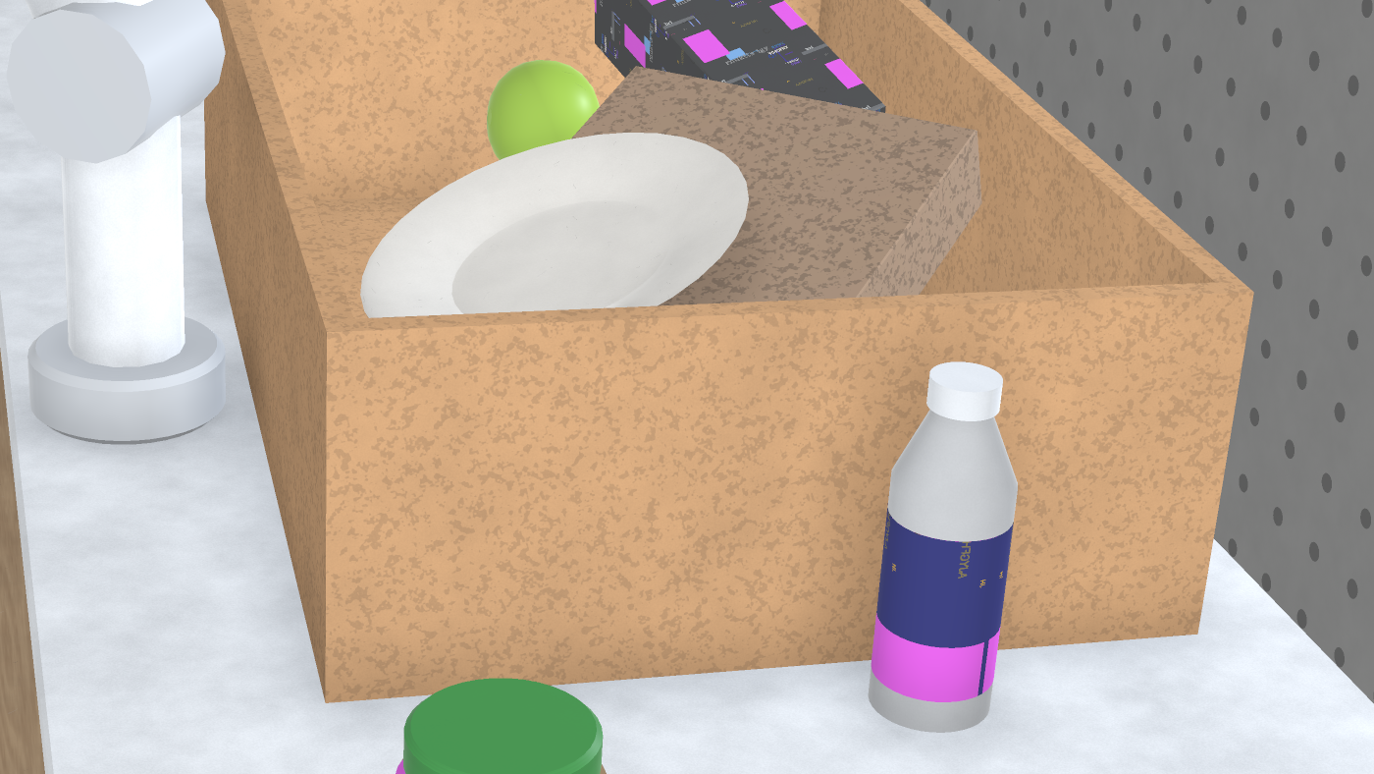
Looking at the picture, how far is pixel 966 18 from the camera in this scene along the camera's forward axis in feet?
7.762

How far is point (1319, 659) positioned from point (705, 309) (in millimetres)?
339

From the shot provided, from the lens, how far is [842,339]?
42.36 inches

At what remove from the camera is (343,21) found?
1574mm

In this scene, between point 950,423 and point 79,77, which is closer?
point 950,423

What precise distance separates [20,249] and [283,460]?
0.386 m

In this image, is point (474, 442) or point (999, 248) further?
point (999, 248)

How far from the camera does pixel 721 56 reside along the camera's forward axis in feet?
4.534

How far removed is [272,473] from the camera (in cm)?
126.9

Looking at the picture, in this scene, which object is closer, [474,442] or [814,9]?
[474,442]

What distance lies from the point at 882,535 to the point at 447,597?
0.191 metres

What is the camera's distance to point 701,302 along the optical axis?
3.883 feet

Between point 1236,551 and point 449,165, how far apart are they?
68.5 centimetres

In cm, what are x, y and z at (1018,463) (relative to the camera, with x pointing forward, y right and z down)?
(112.3, 14.4, 3.3)

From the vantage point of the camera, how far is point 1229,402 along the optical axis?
113.8 centimetres

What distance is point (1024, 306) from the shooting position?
1.091 meters

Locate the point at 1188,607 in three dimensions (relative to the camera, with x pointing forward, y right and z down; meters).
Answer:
(1.179, 0.229, 0.101)

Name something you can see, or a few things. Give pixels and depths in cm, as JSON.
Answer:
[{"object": "bottle", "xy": [945, 559], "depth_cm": 106.1}]
